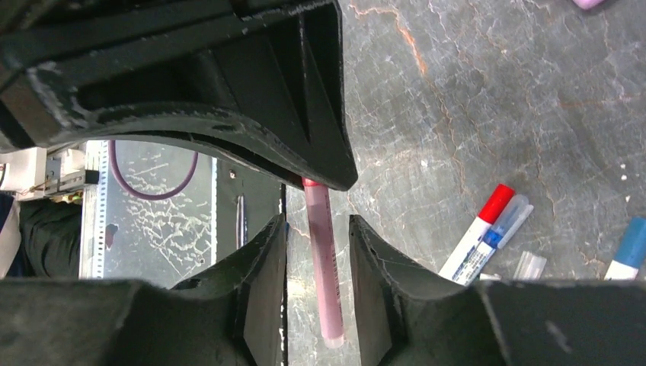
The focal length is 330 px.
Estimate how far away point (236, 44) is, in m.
0.09
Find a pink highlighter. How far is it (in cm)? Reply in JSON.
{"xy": [317, 194], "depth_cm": 14.8}
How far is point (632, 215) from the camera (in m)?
0.21
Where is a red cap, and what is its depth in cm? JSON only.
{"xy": [503, 194], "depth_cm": 24.3}
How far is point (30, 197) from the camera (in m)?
0.82
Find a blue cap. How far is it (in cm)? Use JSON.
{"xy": [631, 253], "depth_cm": 20.0}
